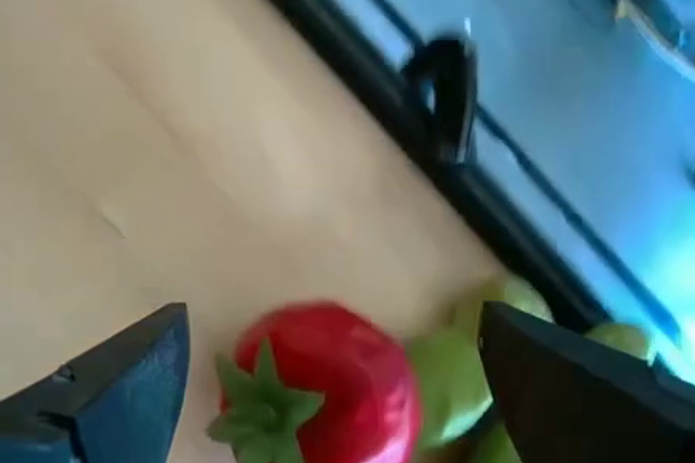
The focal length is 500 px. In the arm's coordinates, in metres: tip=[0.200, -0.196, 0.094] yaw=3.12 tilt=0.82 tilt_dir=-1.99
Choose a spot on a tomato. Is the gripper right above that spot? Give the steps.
Tomato: at (316, 408)
Going straight down, the gripper lands at: (243, 366)
Offset right in the picture ≈ 0.018 m
Offset up in the picture ≈ -0.013 m
Picture right, in the arm's axes = (cos(yaw), sin(yaw)) = (cos(3.12), sin(3.12)) = (-1.000, 0.022)
Picture up, in the arm's axes = (-sin(yaw), cos(yaw)) = (-0.022, -1.000)
Move = offset right × picture right + offset up × picture up = 0.018 × (-1.000, 0.022) + (-0.013) × (-0.022, -1.000) = (-0.018, 0.013) m
New position = tip + move = (0.200, -0.196) + (-0.018, 0.013) = (0.182, -0.183) m
Length of the move = √((-0.018)² + 0.013²) = 0.022 m
Lined up (within 0.02 m)? 0.022 ≥ 0.02, so no
